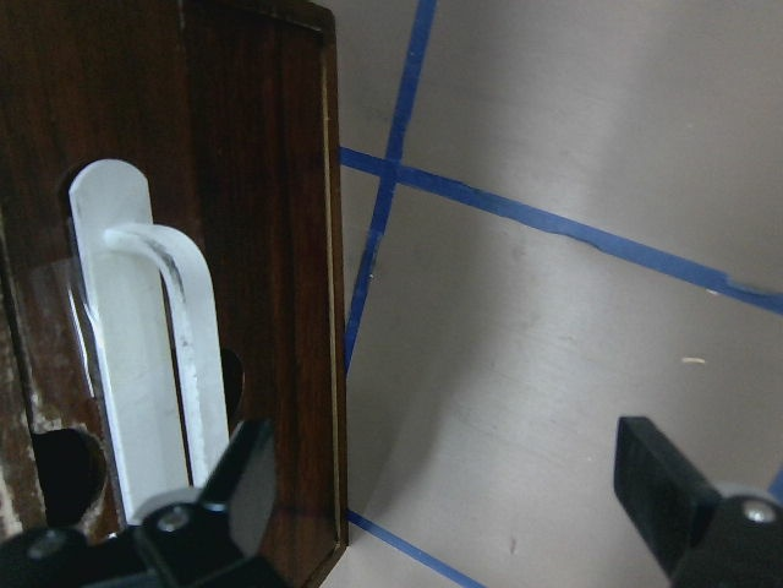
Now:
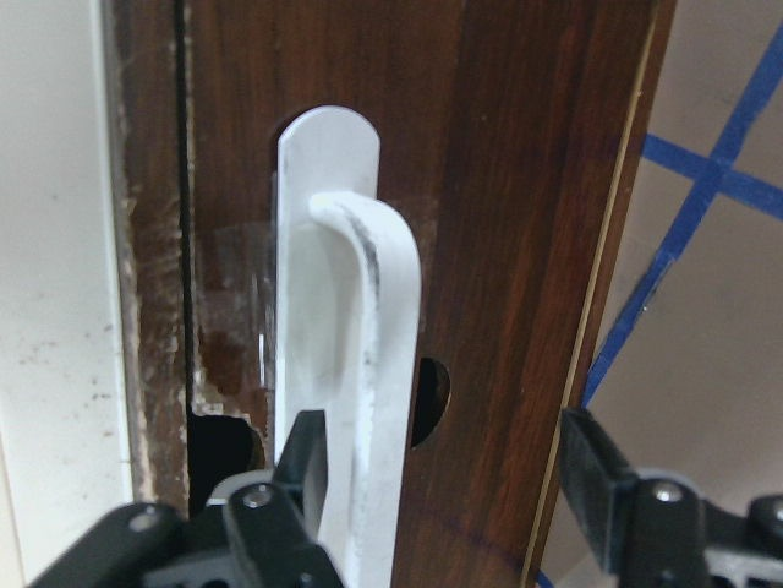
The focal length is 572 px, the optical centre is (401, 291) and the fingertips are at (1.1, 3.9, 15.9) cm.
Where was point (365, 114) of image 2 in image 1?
[131, 162]
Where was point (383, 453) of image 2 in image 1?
[211, 412]
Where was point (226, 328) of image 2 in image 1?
[53, 352]
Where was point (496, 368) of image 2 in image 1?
[274, 346]
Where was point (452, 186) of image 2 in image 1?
[208, 208]
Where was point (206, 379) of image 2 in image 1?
[43, 399]
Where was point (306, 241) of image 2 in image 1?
[107, 268]
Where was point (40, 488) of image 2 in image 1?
out of view
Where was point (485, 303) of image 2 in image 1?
[254, 295]
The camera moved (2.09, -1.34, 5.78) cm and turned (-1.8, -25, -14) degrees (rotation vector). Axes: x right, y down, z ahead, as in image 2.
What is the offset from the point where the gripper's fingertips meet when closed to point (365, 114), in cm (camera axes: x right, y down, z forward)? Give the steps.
In image 1: (131, 162)
Lens distortion: small
Corrected for the turn = (131, 162) rotated by (1.8, 25, 14) degrees = (432, 127)
Parallax in x = 432 − 365 = 67 px
Pixels from centre = 432 − 401 = 31 px
Depth = (focal length × move right − pixels from centre × move ahead) / parallax = (572 × 2.09 − 31 × 5.78) / 67 = (1195.48 − 179.18) / 67 = 1016.3 / 67 = 15.2 cm
Right of the camera = (x − centre x) × depth / focal length = (365 − 401) × 15.2 / 572 = -1.0 cm
Down from the camera = (y − centre y) × depth / focal length = (114 − 291) × 15.2 / 572 = -4.7 cm
From the fingertips = (right, down, depth) − fingertips = (-1.0, -4.7, 15.2) − (1.1, 3.9, 15.9) = (-2.1, -8.6, -0.7) cm
Would closing now pinch that exact spot? no
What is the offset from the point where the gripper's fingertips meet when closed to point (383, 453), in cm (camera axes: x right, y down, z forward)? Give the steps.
In image 1: (211, 412)
Lens distortion: small
Corrected for the turn = (211, 412) rotated by (1.8, 25, 14) degrees = (445, 370)
Parallax in y = 370 − 453 = -83 px
Pixels from centre = 370 − 291 = 79 px
Depth = (focal length × move down − pixels from centre × move ahead) / parallax = (572 × (-1.34) − 79 × 5.78) / (-83) = (-766.48 − 456.62) / (-83) = -1223.1 / (-83) = 14.7 cm
Right of the camera = (x − centre x) × depth / focal length = (383 − 401) × 14.7 / 572 = -0.5 cm
Down from the camera = (y − centre y) × depth / focal length = (453 − 291) × 14.7 / 572 = 4.2 cm
From the fingertips = (right, down, depth) − fingertips = (-0.5, 4.2, 14.7) − (1.1, 3.9, 15.9) = (-1.6, 0.3, -1.2) cm
Would closing now pinch that exact spot? yes
